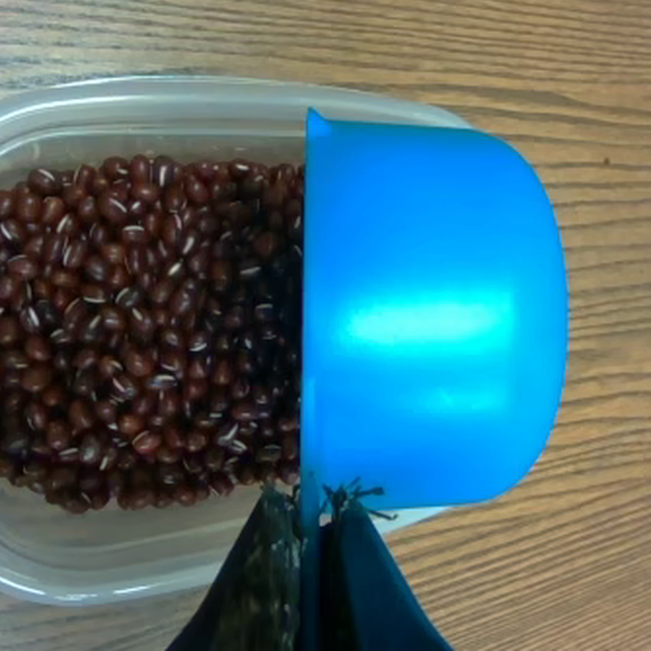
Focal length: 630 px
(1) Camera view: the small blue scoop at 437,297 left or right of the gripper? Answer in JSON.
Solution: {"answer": "right"}
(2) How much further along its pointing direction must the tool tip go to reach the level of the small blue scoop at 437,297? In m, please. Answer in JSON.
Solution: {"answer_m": 0.026}
